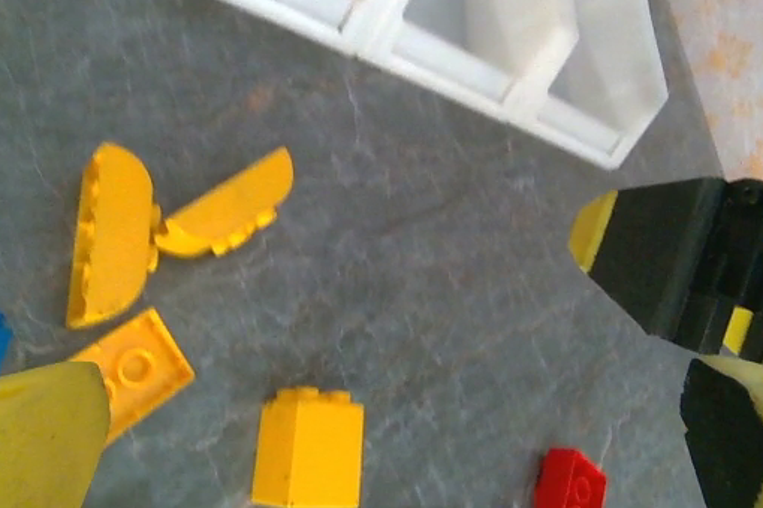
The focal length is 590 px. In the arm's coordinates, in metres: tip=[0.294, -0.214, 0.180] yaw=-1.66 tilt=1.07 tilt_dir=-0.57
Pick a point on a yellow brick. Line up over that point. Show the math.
Yellow brick: at (308, 450)
Spot straight below the gripper: (94, 421)
Gap right in the image ≈ 0.071 m
Gap up in the image ≈ -0.010 m
Image right, in the arm's axes = (cos(yaw), sin(yaw)) = (cos(-1.66), sin(-1.66)) = (-0.089, -0.996)
Image up, in the arm's axes = (-sin(yaw), cos(yaw)) = (0.996, -0.089)
Move = gap right × image right + gap up × image up = 0.071 × (-0.089, -0.996) + (-0.010) × (0.996, -0.089) = (-0.016, -0.070) m
New position = tip + move = (0.294, -0.214) + (-0.016, -0.070) = (0.278, -0.284) m
Length of the move = √((-0.016)² + (-0.070)²) = 0.072 m
Lined up already (within 0.02 m)? 0.072 ≥ 0.02, so no
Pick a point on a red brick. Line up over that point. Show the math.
Red brick: at (570, 492)
Spot straight below the gripper: (94, 421)
Gap right in the image ≈ 0.247 m
Gap up in the image ≈ -0.032 m
Image right, in the arm's axes = (cos(yaw), sin(yaw)) = (cos(-1.66), sin(-1.66)) = (-0.089, -0.996)
Image up, in the arm's axes = (-sin(yaw), cos(yaw)) = (0.996, -0.089)
Move = gap right × image right + gap up × image up = 0.247 × (-0.089, -0.996) + (-0.032) × (0.996, -0.089) = (-0.054, -0.243) m
New position = tip + move = (0.294, -0.214) + (-0.054, -0.243) = (0.240, -0.457) m
Length of the move = √((-0.054)² + (-0.243)²) = 0.249 m
Lined up already (within 0.02 m)? 0.249 ≥ 0.02, so no
